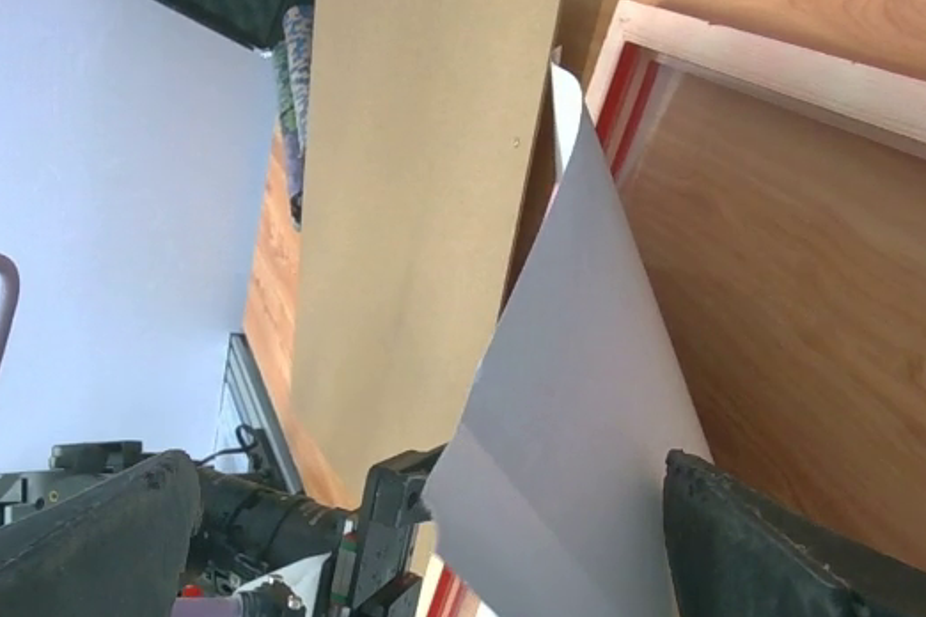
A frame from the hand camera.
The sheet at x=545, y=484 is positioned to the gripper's right.
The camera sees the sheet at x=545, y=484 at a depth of 12.7 cm.
